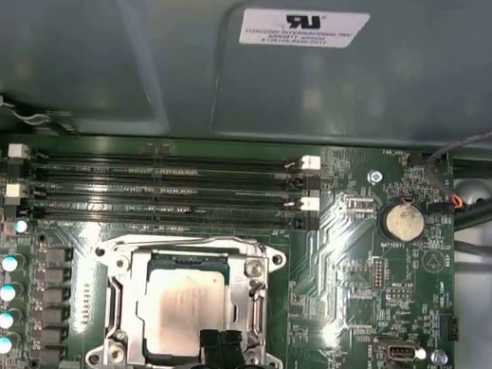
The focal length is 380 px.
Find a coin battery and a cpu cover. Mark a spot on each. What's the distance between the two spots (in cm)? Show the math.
Coin battery: pixel (402, 221), depth ~ 19.6 cm
Cpu cover: pixel (180, 251), depth ~ 19.6 cm
Gap across the image ~ 11.7 cm
Depth gap = 19.6 - 19.6 = 0.0 cm
Distance = sqrt(gap across the image**2 + depth gap**2) = sqrt(11.7**2 + 0.0**2) = 11.7 cm
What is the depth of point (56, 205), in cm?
20.1
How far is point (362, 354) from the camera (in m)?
0.20
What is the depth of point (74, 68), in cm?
13.1
